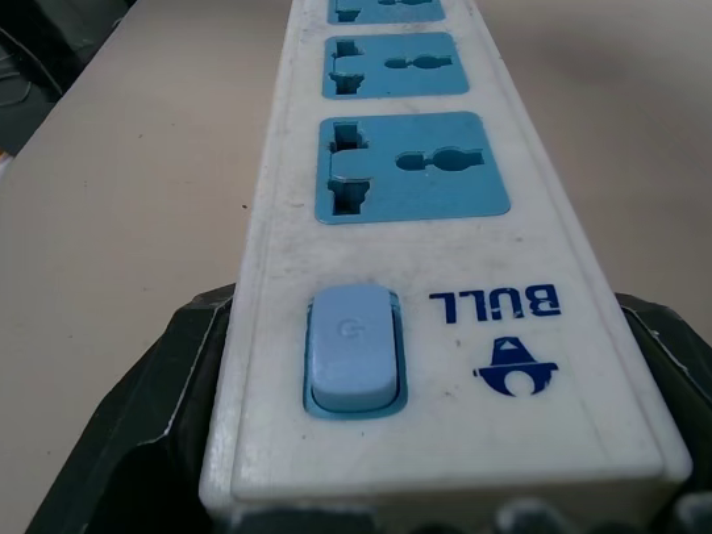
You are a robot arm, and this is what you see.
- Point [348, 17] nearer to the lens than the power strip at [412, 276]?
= No
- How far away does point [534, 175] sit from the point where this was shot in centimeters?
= 9.0
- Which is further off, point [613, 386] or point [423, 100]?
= point [423, 100]
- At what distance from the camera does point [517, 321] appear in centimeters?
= 6.8
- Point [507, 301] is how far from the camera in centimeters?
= 7.0
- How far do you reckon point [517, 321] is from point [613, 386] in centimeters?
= 1.4
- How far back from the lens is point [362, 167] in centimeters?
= 9.0
